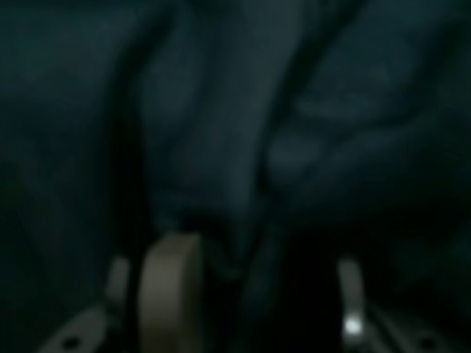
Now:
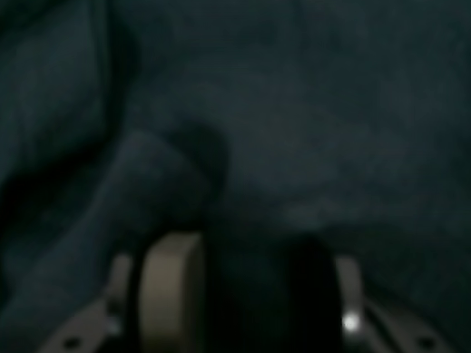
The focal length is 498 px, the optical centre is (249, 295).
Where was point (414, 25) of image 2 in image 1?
out of view
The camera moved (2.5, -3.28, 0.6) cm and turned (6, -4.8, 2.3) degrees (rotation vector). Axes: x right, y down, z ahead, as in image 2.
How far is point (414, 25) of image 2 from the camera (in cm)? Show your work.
Match in image 1: out of view, so can't triangulate
Estimated depth ~ 11.6 cm
